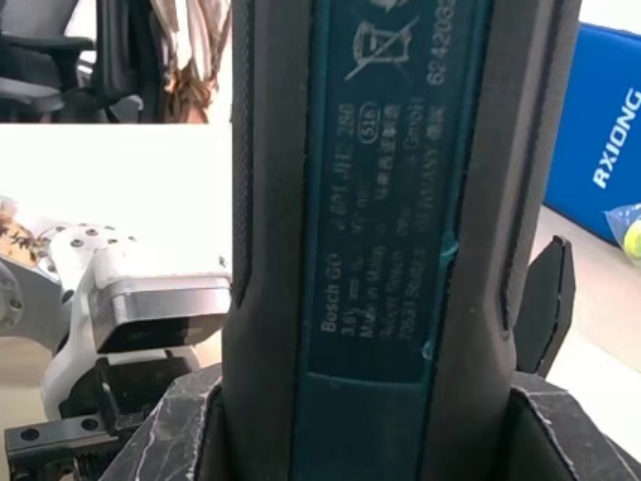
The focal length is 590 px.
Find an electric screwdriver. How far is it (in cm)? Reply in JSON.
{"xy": [400, 83], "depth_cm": 5.6}
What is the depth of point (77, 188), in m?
0.512
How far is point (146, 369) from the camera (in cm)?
22.0
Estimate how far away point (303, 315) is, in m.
0.063
